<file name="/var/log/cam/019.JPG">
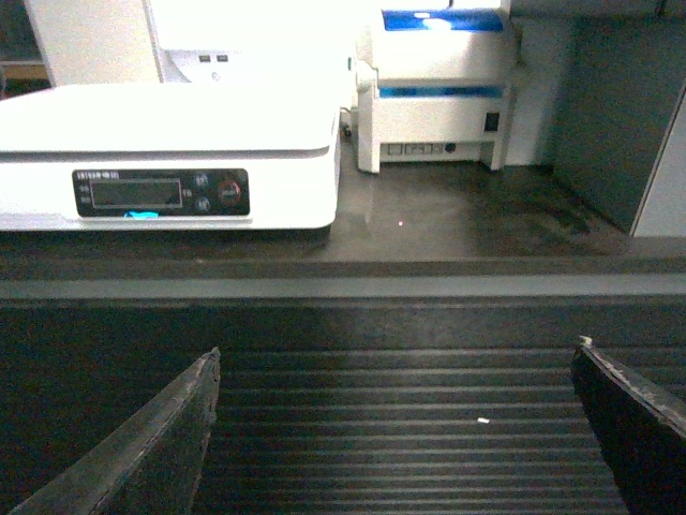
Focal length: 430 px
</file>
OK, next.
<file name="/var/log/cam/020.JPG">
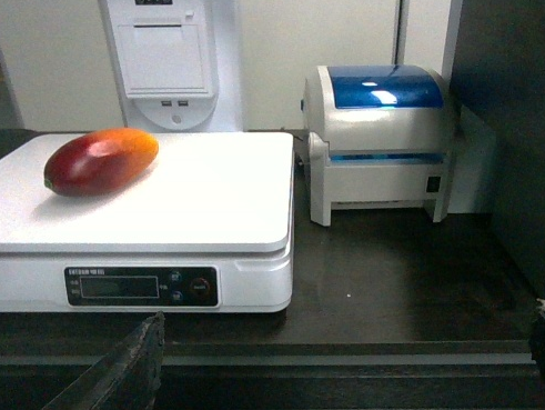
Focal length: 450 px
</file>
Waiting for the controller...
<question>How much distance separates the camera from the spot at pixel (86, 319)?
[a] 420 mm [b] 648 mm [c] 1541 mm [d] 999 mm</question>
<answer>[a] 420 mm</answer>
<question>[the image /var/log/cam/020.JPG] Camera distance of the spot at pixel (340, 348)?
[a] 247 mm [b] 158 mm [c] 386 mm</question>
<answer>[c] 386 mm</answer>
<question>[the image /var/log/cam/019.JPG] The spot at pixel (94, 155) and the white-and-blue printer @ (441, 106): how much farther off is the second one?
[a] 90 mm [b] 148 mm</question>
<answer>[b] 148 mm</answer>
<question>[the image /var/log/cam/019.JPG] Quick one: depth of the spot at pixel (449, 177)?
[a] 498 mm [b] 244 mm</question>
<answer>[a] 498 mm</answer>
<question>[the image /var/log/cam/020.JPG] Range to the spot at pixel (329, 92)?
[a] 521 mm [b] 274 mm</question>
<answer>[a] 521 mm</answer>
